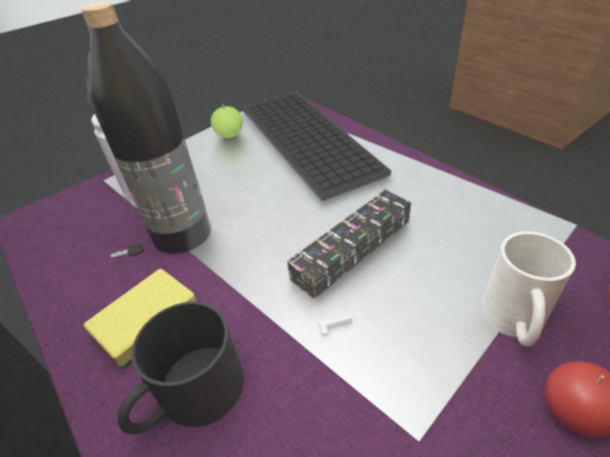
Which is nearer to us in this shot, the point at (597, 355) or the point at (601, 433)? The point at (601, 433)
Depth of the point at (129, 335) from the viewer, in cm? 46.7 cm
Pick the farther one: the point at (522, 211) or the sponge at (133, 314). The point at (522, 211)
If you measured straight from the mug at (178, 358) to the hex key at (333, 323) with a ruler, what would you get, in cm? 17.7 cm
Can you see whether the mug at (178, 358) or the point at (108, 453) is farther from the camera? The mug at (178, 358)
